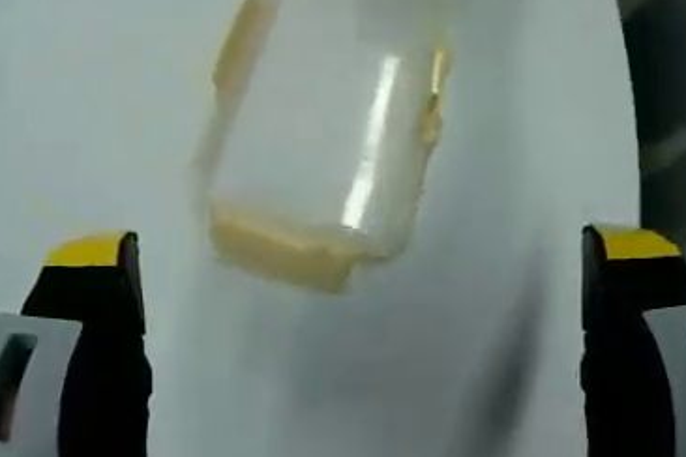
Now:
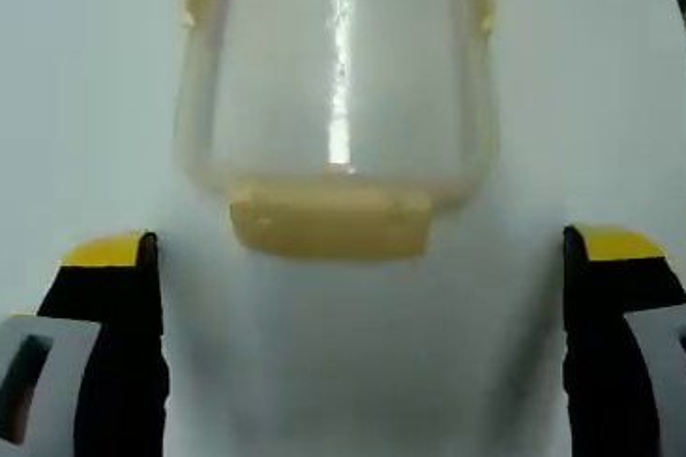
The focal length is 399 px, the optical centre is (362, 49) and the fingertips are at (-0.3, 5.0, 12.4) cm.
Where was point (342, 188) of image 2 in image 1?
[291, 229]
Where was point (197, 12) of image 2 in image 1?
[221, 84]
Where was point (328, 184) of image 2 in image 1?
[282, 224]
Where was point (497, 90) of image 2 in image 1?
[429, 186]
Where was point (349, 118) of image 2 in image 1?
[316, 180]
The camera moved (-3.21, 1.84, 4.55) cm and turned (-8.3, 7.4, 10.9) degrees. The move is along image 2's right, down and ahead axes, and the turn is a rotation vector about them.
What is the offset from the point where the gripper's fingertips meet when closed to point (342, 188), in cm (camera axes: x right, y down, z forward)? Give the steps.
Match in image 1: (291, 229)
Lens distortion: large, but it has little effect on this depth
With the camera's turn undone = (291, 229) rotated by (8.3, -7.4, -10.9) degrees = (271, 182)
Disparity in x = 271 - 342 = -71 px
Pixels from centre = 271 - 362 = -91 px
Depth = (focal length · move right - pixels from centre · move ahead) / disparity = (399 · (-3.21) - (-91) · 4.55) / (-71) = (-1280.79 - (-414.05)) / (-71) = -866.74 / (-71) = 12.2 cm
Right of the camera ≈ -0.7 cm
Down from the camera ≈ 4.4 cm
Offset = (right, down, depth) - fingertips = (-0.7, 4.4, 12.2) - (-0.3, 5.0, 12.4) = (-0.4, -0.6, -0.2) cm
Is that point where the fingertips would close? yes
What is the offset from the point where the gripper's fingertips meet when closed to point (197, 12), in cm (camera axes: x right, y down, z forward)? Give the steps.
Match in image 1: (221, 84)
Lens distortion: too large to triangulate
Estimated depth ≈ 15.6 cm
Right of the camera ≈ -6.9 cm
Down from the camera ≈ -1.6 cm
Offset = (right, down, depth) - fingertips = (-6.9, -1.6, 15.6) - (-0.3, 5.0, 12.4) = (-6.6, -6.6, 3.2) cm
Is that point where the fingertips would close? no
